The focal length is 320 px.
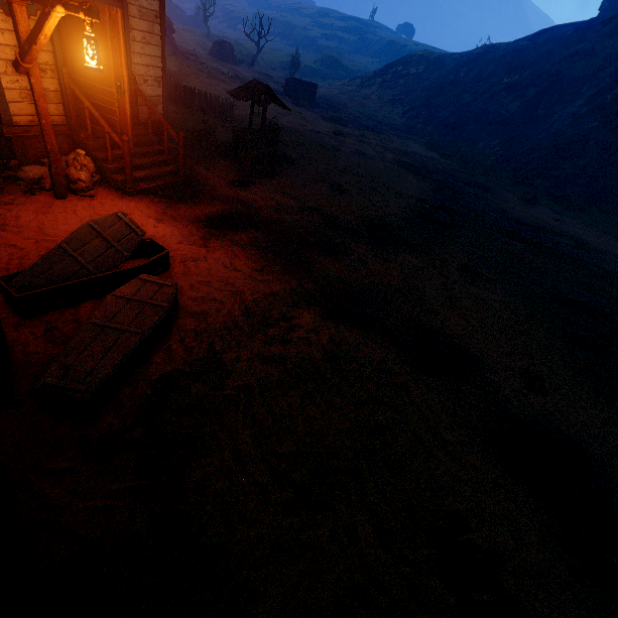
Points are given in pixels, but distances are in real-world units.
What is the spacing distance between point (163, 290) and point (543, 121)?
3577cm

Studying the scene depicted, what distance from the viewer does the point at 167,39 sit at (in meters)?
32.0

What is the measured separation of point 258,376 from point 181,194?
5941 mm

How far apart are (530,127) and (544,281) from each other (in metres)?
27.8

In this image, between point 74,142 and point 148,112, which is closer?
point 74,142

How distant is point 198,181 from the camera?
8653 mm

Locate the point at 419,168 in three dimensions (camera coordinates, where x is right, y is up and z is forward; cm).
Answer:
(612, 776, 1794)

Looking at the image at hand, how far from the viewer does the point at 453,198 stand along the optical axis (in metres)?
14.1

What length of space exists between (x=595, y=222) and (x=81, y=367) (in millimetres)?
21848

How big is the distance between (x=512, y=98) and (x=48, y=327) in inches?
1604

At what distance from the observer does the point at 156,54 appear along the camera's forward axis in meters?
7.96

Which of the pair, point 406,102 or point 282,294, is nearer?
point 282,294

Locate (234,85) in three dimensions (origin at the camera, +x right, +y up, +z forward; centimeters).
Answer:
(-600, 1791, 2570)

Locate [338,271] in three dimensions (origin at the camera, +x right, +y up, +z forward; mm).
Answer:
(580, 750, 6501)

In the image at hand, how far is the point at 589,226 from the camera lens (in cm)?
1564

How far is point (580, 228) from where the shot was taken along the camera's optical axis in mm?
15118

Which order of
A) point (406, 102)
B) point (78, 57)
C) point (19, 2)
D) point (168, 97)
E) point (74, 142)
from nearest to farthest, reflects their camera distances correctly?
point (19, 2) → point (78, 57) → point (74, 142) → point (168, 97) → point (406, 102)

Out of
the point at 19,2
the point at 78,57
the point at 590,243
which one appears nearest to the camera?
the point at 19,2

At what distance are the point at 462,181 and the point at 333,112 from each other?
750 inches

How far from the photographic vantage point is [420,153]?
23.0m

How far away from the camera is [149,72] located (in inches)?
315

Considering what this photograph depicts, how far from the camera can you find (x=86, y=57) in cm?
455

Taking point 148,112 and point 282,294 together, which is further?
point 148,112
